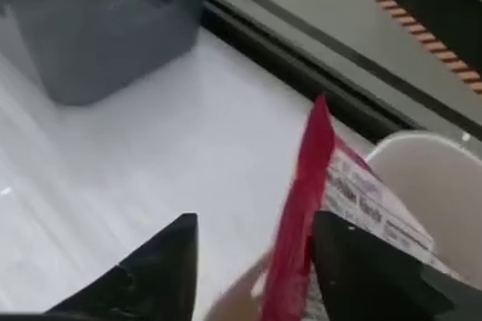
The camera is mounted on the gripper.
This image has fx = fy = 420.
left or right the pale bin at (481, 226) - Right.
the pale bin at (481, 226) depth estimate - 17.9 centimeters.
